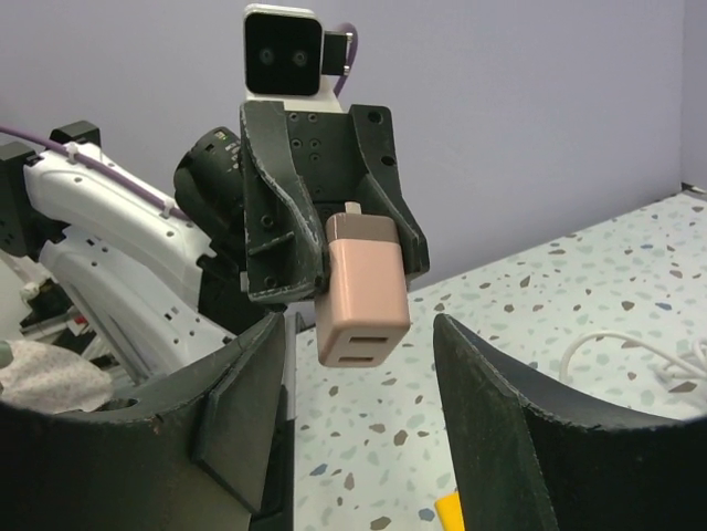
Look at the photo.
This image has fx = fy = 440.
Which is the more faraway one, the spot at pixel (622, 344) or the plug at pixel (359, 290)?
spot at pixel (622, 344)
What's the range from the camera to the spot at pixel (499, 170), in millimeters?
725
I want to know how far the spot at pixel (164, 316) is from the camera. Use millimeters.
441
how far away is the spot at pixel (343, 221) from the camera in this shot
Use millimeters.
149
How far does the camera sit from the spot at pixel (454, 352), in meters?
0.116
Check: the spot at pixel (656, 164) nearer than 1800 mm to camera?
Yes
